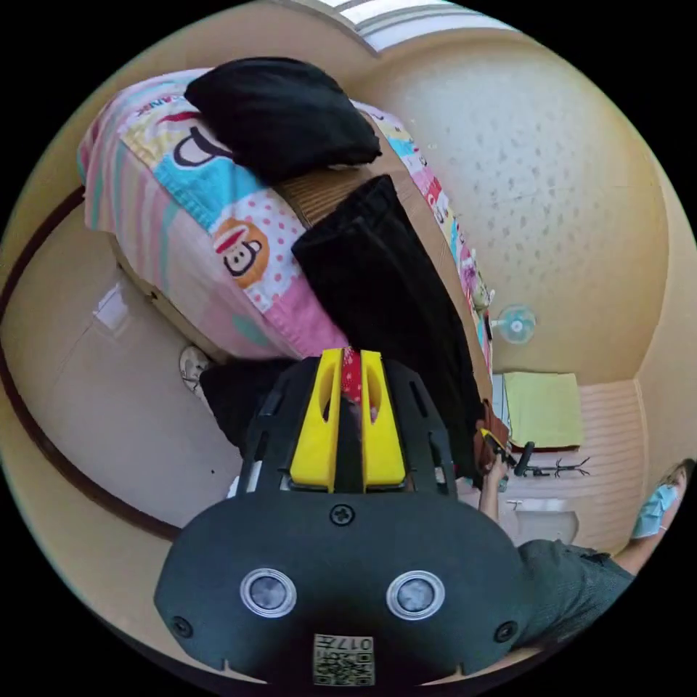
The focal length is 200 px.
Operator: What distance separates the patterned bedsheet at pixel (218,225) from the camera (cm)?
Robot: The camera is 14.7cm from the patterned bedsheet at pixel (218,225).
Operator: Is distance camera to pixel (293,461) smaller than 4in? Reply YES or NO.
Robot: YES
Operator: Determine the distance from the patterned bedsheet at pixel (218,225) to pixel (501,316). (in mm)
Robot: It comes to 1866mm.
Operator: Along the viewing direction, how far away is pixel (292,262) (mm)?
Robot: It's roughly 207mm from the lens.
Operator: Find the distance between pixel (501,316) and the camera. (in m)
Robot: Depth: 1.411m.
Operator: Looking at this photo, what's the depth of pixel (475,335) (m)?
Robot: About 1.019m from the camera.
